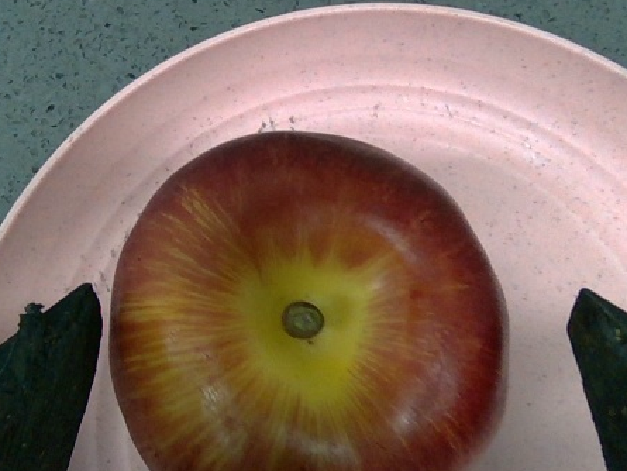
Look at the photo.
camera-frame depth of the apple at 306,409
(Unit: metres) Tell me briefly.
The camera is 0.089 m from the apple at 306,409.
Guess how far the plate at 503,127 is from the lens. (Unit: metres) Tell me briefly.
Around 0.172 m.
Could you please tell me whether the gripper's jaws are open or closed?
They are open.
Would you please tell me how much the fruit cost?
I'm sorry, but I can't tell its price from the photo.
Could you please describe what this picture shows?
The picture shows a red and yellow apple on a pink plate, with a dark gripper jaw on either side and a speckled grey-green surface beneath.
